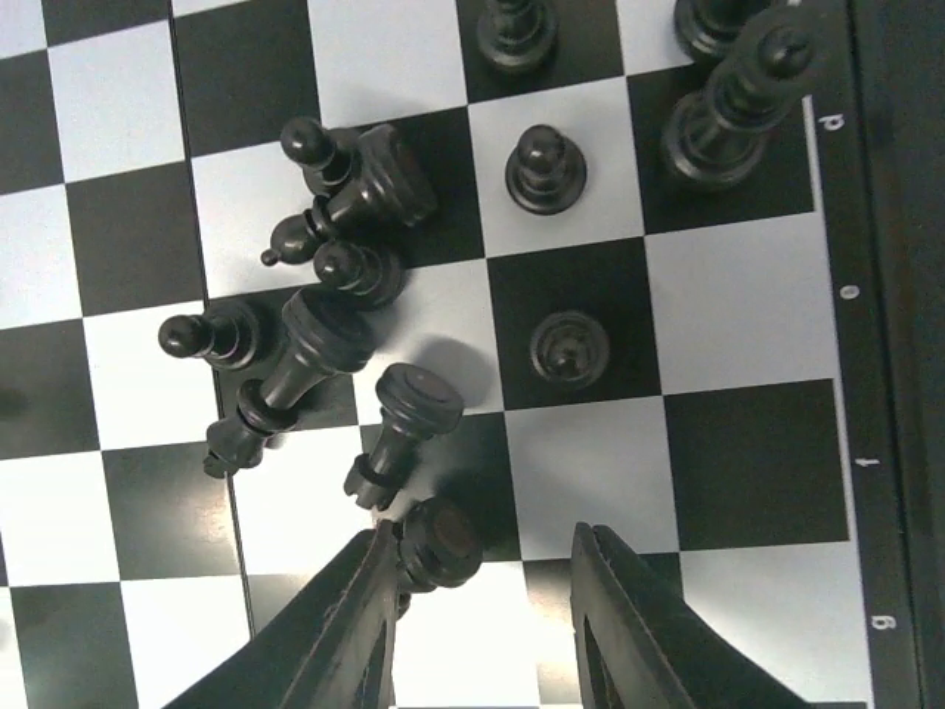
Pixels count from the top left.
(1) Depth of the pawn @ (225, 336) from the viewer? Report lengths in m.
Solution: Roughly 0.117 meters
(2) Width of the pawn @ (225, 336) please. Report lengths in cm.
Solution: Roughly 1.2 centimeters
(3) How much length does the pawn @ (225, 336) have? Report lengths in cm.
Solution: Roughly 2.1 centimeters
